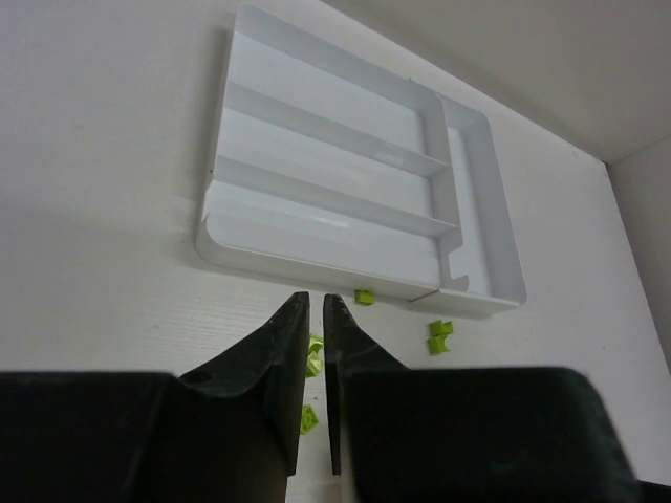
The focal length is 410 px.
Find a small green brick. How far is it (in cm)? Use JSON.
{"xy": [310, 419], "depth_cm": 30.9}
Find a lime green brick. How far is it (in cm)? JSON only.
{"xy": [441, 327], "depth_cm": 40.7}
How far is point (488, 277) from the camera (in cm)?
49.1
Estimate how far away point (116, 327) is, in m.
0.274
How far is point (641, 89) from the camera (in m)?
0.667
